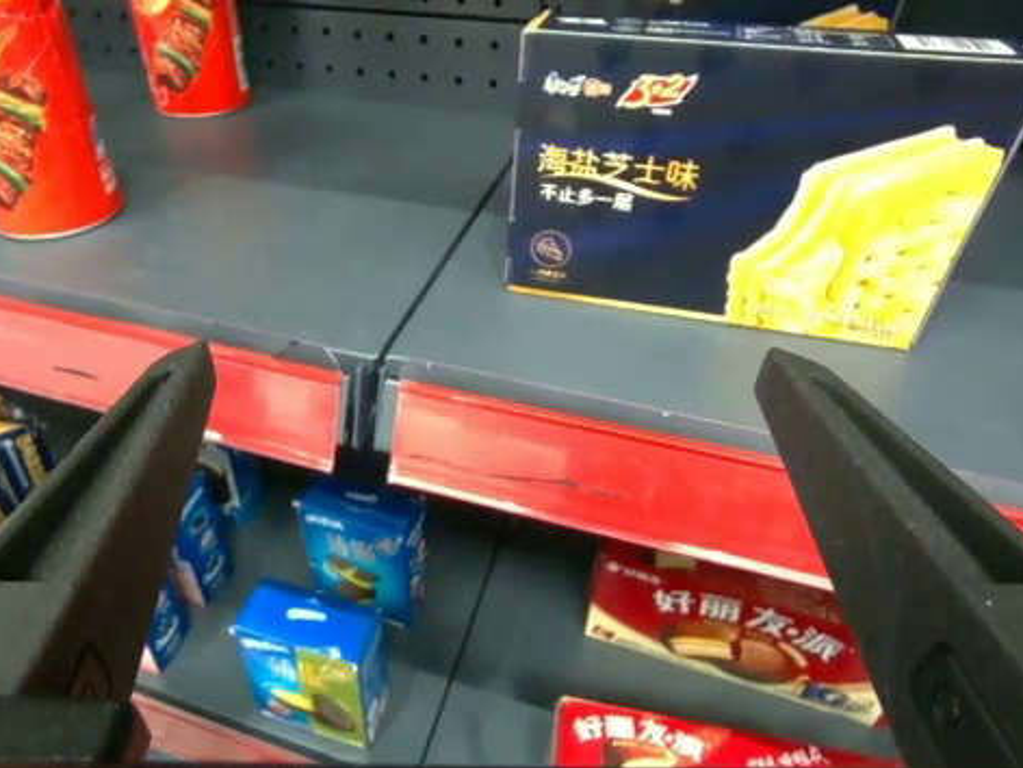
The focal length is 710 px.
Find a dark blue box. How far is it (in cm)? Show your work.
Location: (770, 176)
Edge pixels: (513, 159), (989, 198)
Apparent size = √((989 - 513)² + (198 - 159)²) = 478 px
Real size ≈ 16.7 cm
Depth = focal length × real size / apparent size = 710 × 16.7 / 478 = 24.8 cm
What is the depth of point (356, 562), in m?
0.616
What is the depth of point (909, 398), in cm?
26.1
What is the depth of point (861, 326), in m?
0.281
